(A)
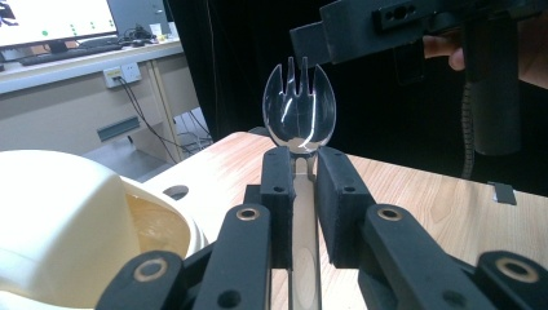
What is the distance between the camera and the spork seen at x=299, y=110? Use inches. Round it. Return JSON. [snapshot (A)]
{"estimate_in": 6}
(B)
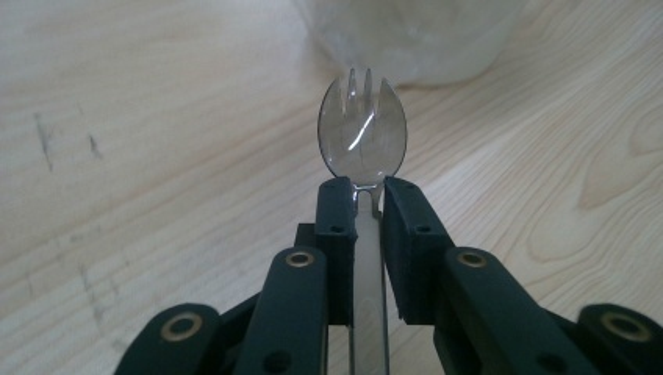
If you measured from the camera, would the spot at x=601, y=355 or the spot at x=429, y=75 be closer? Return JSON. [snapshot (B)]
{"estimate": "spot at x=601, y=355"}
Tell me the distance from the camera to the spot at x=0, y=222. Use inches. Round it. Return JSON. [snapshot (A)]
{"estimate_in": 5}
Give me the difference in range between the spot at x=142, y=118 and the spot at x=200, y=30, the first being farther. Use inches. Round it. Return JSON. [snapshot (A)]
{"estimate_in": 8}
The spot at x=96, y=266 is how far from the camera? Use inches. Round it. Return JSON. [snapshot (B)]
{"estimate_in": 6}
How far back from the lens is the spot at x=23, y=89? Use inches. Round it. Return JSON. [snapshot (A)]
{"estimate_in": 44}
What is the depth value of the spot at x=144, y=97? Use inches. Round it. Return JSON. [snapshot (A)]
{"estimate_in": 59}
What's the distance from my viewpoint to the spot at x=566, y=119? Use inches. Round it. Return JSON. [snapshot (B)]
{"estimate_in": 8}
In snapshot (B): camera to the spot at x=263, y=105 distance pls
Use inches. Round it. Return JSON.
{"estimate_in": 8}
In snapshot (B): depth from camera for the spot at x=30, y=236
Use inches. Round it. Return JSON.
{"estimate_in": 6}
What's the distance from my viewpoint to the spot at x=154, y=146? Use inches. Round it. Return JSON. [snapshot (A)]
{"estimate_in": 73}
